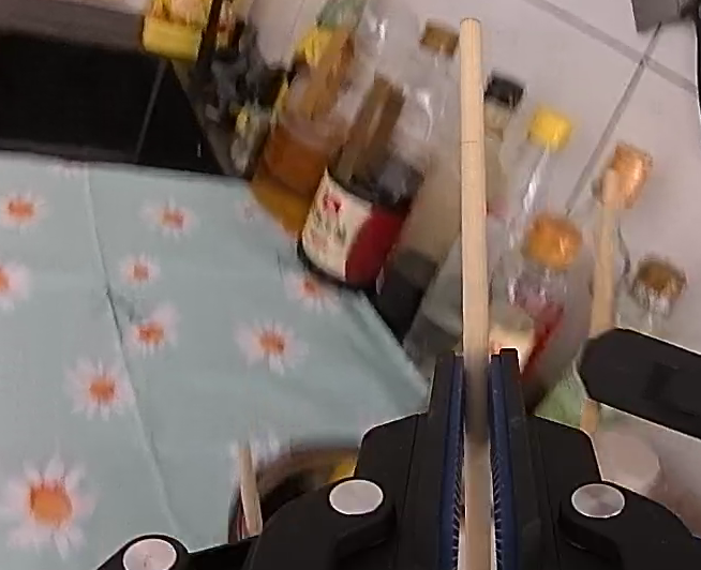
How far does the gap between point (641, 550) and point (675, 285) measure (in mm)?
367

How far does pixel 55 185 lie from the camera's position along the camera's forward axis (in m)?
0.603

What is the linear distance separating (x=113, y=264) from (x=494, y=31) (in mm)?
408

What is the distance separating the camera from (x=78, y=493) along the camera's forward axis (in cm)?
35.9

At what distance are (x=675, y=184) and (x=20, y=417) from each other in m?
0.473

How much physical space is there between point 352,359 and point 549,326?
17.8cm

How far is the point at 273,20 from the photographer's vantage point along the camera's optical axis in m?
1.011

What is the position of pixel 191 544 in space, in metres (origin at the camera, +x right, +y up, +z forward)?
(-0.098, -0.152, 0.362)

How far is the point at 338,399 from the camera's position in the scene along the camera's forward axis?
511 mm

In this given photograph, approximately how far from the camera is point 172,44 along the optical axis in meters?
1.002

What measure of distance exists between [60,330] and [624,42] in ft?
1.585

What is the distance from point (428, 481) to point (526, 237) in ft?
1.125

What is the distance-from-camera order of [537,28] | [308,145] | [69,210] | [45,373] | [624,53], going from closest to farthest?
[45,373], [624,53], [537,28], [69,210], [308,145]

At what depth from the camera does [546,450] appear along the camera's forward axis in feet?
0.298

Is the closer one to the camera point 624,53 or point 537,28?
point 624,53

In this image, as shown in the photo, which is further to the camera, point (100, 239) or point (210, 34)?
point (210, 34)

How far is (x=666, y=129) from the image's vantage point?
43.0 centimetres

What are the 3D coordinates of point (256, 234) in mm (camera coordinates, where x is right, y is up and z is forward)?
(-96, 50, 670)

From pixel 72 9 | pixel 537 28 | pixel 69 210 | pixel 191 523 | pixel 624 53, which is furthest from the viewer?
pixel 72 9

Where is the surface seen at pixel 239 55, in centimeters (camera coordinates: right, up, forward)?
(-18.1, 34.8, 97.5)

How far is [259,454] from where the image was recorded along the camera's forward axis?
43.6cm

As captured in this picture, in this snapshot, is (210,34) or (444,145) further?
(210,34)

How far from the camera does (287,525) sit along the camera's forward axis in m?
0.079
